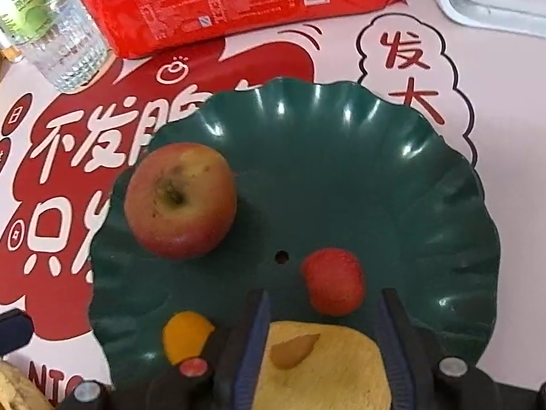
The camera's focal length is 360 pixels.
<question>Find the true width of the small red fruit seen at [334, 278]. (Unit: inches)</question>
<answer>1.1 inches, roughly.</answer>
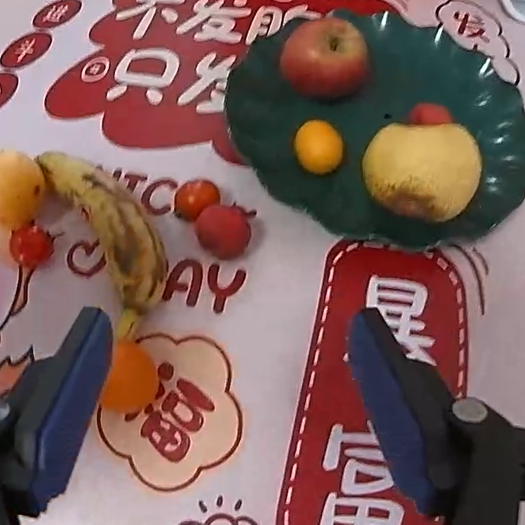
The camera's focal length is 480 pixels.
<question>Find the true width of the orange seen at [320, 146]. (Unit: inches)</question>
<answer>1.3 inches, roughly.</answer>
